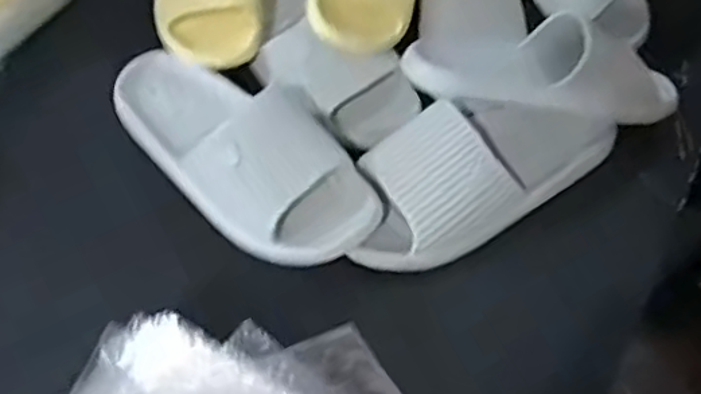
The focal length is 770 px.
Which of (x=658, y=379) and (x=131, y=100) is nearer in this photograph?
(x=131, y=100)

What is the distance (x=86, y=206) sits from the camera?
27.91 inches

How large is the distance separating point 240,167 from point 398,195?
13.4 cm

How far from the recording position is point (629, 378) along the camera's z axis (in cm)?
102.1

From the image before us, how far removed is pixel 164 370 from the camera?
524 millimetres

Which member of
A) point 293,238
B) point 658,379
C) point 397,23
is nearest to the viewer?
point 293,238

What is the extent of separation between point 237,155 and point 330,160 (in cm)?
7.9

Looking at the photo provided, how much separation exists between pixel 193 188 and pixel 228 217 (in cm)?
4.9

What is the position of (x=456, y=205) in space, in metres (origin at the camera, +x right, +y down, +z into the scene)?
(0.088, 0.007, 0.640)

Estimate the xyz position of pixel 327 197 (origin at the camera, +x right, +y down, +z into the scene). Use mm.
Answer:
(-19, 0, 645)

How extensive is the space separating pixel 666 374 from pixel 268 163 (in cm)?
66.3

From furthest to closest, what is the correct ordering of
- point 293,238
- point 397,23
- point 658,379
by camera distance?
point 658,379 > point 397,23 > point 293,238

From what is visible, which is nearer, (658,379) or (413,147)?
(413,147)

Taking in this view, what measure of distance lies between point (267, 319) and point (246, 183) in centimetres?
11.0

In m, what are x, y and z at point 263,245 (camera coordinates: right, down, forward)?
(-0.071, 0.039, 0.620)

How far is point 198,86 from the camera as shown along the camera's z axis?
0.710 metres

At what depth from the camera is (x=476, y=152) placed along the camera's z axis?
641 millimetres

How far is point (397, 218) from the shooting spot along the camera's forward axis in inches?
25.74

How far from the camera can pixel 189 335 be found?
53.1cm

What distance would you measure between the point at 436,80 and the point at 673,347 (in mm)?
576

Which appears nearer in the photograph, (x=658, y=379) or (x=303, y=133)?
(x=303, y=133)

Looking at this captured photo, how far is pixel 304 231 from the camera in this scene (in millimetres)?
633

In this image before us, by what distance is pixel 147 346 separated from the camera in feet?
1.731
